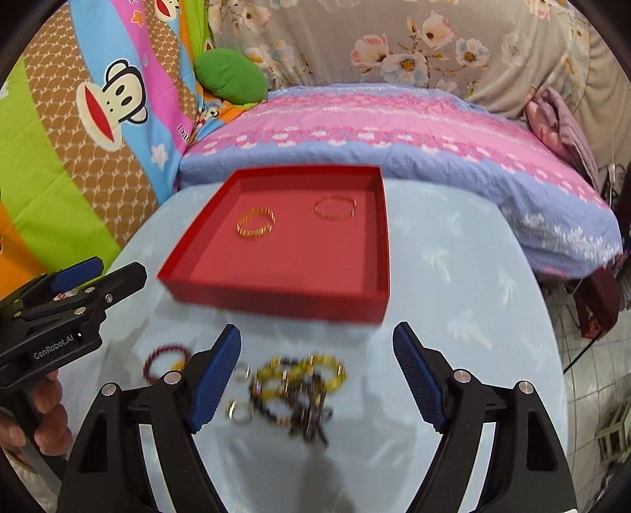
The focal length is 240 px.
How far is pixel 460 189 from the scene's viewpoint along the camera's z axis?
374 millimetres

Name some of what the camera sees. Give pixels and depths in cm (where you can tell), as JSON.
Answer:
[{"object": "gold bracelet", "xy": [255, 222]}, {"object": "red tray", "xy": [276, 300], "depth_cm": 21.3}, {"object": "round table", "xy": [454, 257], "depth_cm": 26.8}, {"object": "dark red bead bracelet", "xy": [158, 359]}, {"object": "thin gold bangle", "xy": [335, 208]}]

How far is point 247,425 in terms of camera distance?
17.0cm

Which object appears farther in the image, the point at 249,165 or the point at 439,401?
the point at 249,165

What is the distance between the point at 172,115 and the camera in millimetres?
459

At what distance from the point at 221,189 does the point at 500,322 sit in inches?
16.12

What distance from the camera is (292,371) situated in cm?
19.2

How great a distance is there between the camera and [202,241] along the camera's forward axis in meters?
0.31

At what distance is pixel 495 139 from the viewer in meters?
0.51

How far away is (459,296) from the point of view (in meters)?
0.23

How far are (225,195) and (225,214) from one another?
3.0cm

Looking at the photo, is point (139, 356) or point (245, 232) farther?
point (245, 232)

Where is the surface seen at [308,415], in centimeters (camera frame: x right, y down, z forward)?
(-0.7, 11.8, 16.8)

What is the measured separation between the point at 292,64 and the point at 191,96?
59.0cm

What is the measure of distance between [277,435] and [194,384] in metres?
0.14

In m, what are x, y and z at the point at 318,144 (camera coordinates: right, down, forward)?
(0.003, -0.244, 0.452)

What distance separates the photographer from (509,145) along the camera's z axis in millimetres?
486

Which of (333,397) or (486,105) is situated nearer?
(333,397)
